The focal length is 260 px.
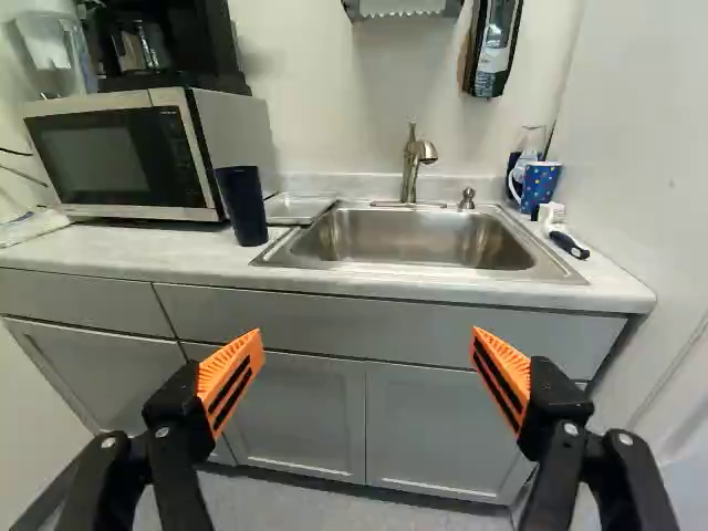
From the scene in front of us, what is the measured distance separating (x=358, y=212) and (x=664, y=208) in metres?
0.69

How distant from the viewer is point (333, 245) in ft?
2.90

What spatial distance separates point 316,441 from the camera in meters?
0.78

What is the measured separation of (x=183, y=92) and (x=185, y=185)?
19.7cm

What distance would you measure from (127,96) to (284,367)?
0.68m

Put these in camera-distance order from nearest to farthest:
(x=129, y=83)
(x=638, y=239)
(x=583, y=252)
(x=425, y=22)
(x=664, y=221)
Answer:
(x=664, y=221)
(x=638, y=239)
(x=583, y=252)
(x=129, y=83)
(x=425, y=22)

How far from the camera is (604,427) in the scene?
19.19 inches

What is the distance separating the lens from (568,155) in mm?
678

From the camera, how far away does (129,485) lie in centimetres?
10.2

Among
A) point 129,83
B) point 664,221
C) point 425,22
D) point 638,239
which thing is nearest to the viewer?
point 664,221

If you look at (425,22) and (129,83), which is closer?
(129,83)

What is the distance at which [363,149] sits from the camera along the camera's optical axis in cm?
92.1

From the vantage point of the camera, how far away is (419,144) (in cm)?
66.2

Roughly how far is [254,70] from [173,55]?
0.964 ft

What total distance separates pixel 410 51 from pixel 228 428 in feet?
4.19

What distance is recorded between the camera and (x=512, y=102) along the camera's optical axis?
2.601 ft

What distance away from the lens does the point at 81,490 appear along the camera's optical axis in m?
0.08

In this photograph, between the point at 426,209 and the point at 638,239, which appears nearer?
the point at 638,239

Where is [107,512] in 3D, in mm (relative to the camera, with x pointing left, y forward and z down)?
(84, 81, 76)

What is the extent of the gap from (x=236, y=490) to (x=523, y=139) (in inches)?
56.74

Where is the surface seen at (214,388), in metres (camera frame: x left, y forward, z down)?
(0.071, 0.124, 0.052)

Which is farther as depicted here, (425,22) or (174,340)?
(425,22)

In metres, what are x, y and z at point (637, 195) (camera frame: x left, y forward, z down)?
(-0.486, 0.453, -0.150)
